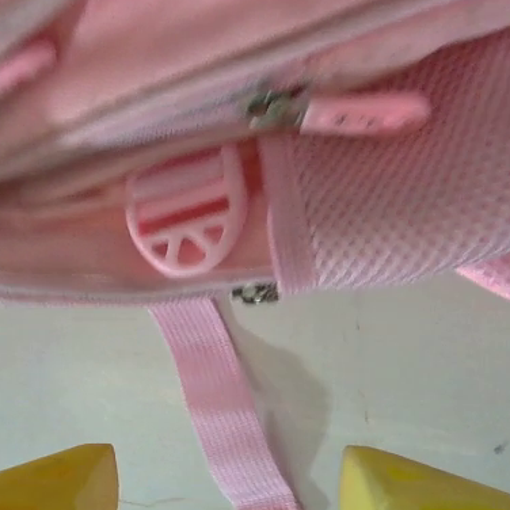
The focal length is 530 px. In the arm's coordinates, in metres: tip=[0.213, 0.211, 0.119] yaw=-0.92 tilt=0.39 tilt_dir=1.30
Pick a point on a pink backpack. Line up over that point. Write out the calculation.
Pink backpack: at (162, 132)
Where the gripper would land: (298, 329)
Gap right in the image ~ -0.030 m
Gap up in the image ~ 0.064 m
Image right, in the arm's axes = (cos(yaw), sin(yaw)) = (cos(-0.92), sin(-0.92)) = (0.606, -0.796)
Image up, in the arm's axes = (-sin(yaw), cos(yaw)) = (0.796, 0.606)
Move = gap right * image right + gap up * image up = -0.030 * (0.606, -0.796) + 0.064 * (0.796, 0.606) = (0.033, 0.063) m
Target = tip + move = (0.213, 0.211) + (0.033, 0.063) = (0.246, 0.274) m
Length of the move = sqrt(0.033**2 + 0.063**2) = 0.071 m
Lined up before the move (within 0.02 m)? 0.071 >= 0.02, so no
